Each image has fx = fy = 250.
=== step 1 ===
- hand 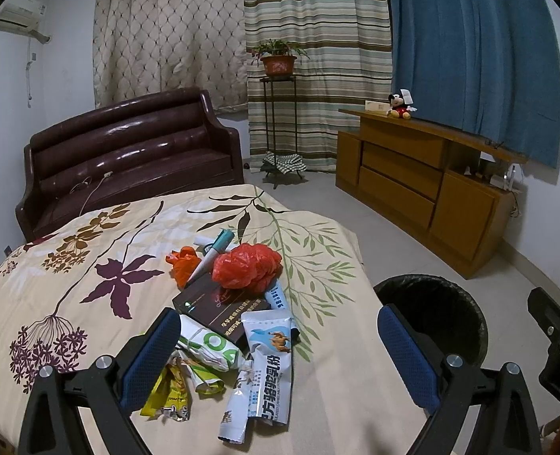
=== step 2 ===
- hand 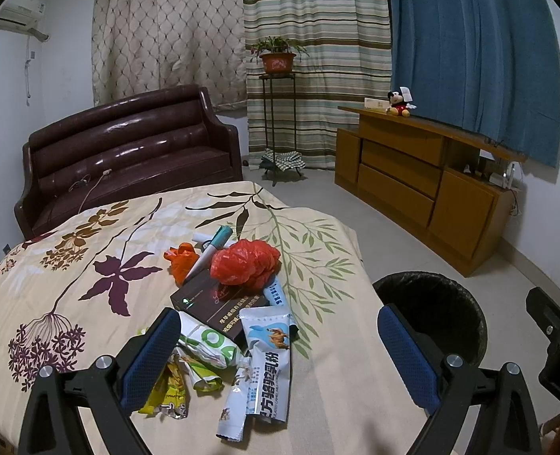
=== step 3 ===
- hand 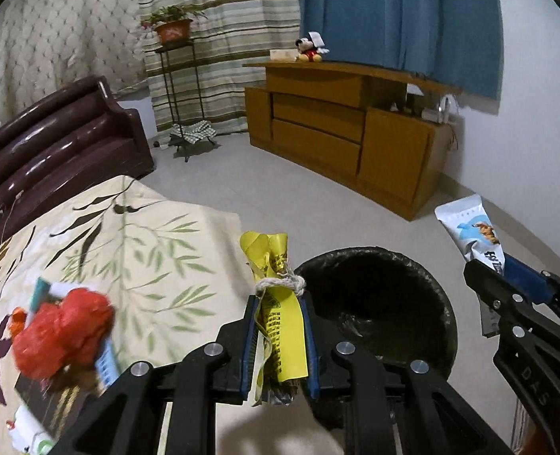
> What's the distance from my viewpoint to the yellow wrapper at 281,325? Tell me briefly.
That's 9.6 cm.
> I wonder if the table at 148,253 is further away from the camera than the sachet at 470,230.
Yes.
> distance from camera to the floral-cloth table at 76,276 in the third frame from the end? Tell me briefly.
Around 28.0 cm.
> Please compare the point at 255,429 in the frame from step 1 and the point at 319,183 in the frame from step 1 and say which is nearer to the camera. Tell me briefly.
It's the point at 255,429 in the frame from step 1.
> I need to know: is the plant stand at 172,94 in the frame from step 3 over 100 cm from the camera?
Yes.
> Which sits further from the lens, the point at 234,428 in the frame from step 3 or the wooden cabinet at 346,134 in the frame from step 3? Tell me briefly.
The farther one is the wooden cabinet at 346,134 in the frame from step 3.
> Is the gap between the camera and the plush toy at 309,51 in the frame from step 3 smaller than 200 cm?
Yes.
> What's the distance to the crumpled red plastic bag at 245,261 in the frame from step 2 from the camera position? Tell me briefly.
Roughly 21.9 cm.
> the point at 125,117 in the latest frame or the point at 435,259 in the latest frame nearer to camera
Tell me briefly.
Looks like the point at 435,259 in the latest frame.
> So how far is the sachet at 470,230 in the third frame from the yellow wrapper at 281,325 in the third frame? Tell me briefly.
About 13.3 cm.
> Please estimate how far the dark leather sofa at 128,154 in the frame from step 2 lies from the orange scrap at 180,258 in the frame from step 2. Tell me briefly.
Estimated: 197.4 cm.
